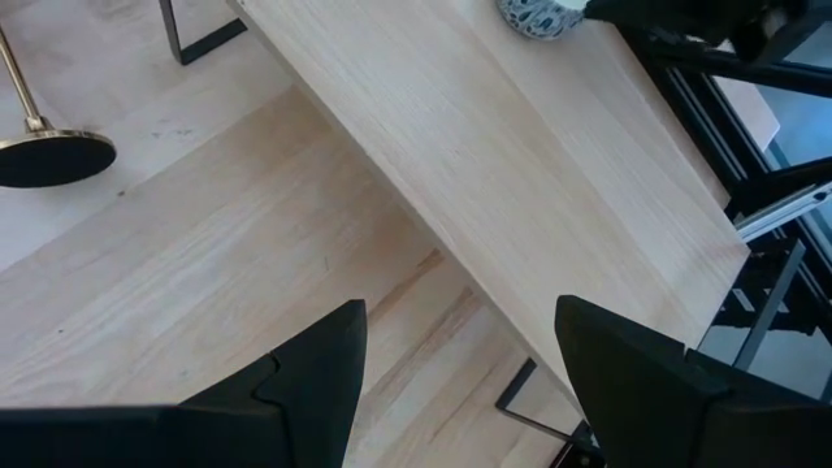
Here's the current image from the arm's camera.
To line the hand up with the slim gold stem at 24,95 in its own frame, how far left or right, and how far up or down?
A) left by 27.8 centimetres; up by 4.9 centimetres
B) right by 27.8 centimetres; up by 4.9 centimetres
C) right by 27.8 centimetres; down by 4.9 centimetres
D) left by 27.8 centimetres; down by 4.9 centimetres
A
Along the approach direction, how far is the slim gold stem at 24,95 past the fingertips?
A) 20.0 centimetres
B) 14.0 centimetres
A
